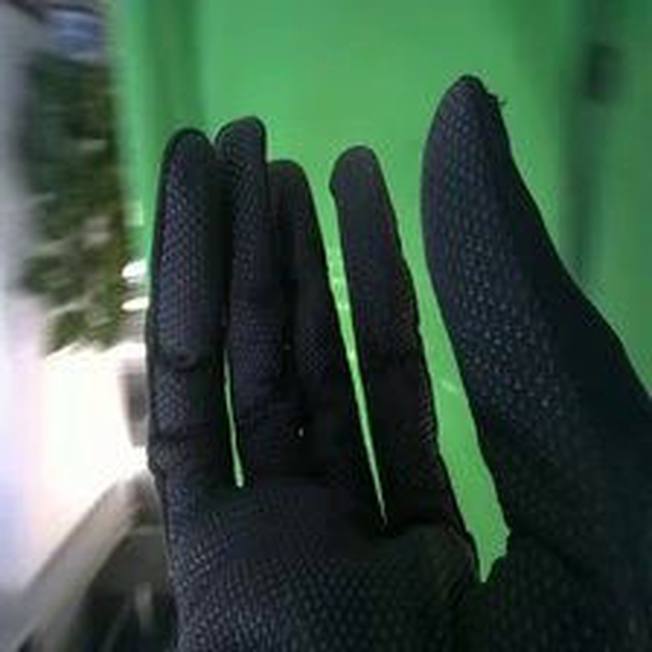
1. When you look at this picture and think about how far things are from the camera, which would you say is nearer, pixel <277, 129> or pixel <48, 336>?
pixel <277, 129>
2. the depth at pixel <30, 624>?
231 cm
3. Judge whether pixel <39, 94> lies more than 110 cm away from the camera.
yep
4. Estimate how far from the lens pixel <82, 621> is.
263 cm
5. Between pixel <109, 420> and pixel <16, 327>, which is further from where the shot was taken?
pixel <109, 420>
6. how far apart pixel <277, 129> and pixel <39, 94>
210 cm
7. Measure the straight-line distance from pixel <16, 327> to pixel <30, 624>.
118 cm
